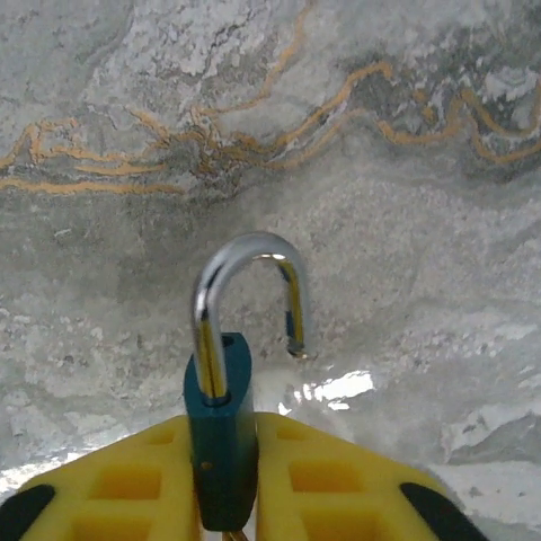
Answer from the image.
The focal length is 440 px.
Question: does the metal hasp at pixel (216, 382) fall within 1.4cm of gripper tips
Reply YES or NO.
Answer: NO

